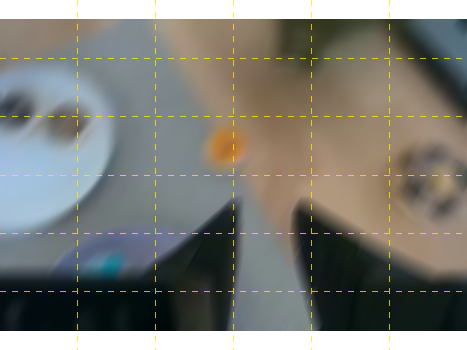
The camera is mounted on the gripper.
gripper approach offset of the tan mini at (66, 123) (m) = 0.235
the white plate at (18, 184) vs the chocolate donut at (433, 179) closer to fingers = chocolate donut
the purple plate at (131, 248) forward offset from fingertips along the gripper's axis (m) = 0.158
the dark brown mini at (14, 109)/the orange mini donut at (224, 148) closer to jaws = orange mini donut
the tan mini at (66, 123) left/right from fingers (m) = left: 0.221
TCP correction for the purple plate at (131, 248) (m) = left: 0.130 / down: 0.122
